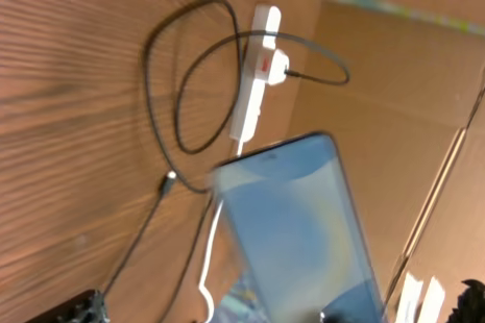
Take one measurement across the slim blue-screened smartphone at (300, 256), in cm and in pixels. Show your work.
Actual size ≈ 7.3 cm
Endpoints: (250, 274), (362, 235)
Size in pixels = √((362 - 250)² + (274 - 235)²) = 119 px
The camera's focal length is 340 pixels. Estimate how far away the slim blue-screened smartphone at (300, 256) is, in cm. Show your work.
Distance = focal length × actual size / size in pixels = 340 × 7.3 / 119 = 20.9 cm
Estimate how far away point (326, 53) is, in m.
0.901
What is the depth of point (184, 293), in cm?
59.8
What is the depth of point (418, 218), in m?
0.940
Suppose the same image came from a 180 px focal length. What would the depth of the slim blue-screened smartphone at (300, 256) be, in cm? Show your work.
Distance = focal length × actual size / size in pixels = 180 × 7.3 / 119 = 11.0 cm
